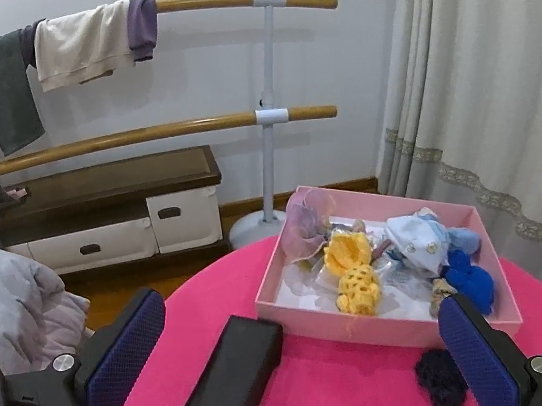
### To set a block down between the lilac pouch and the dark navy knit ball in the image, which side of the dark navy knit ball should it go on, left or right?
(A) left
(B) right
A

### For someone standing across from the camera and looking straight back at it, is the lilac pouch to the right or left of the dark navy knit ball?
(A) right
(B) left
A

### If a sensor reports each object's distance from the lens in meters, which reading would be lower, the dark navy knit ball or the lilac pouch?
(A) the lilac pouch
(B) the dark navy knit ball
B

